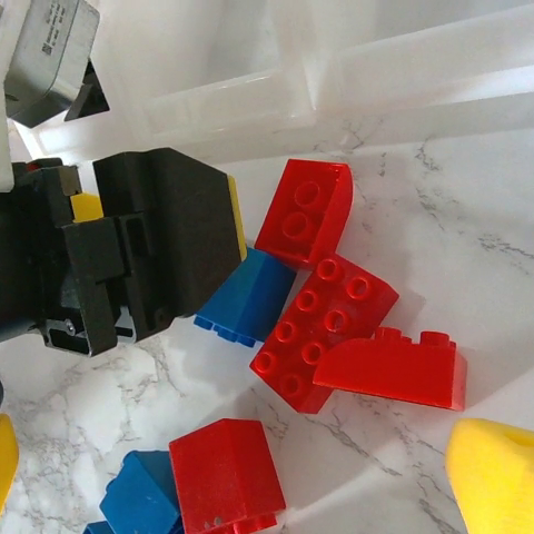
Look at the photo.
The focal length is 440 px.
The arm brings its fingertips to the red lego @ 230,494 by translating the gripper 0 mm left, 78 mm down and 48 mm forward.
